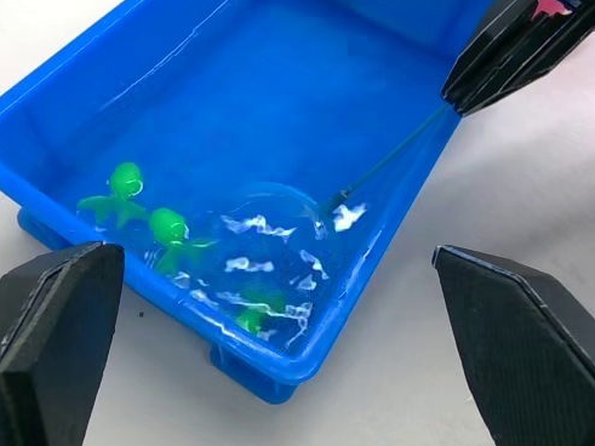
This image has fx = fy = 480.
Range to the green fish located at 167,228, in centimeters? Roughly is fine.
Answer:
Around 24 cm
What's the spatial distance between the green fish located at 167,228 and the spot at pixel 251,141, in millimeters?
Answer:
Around 79 mm
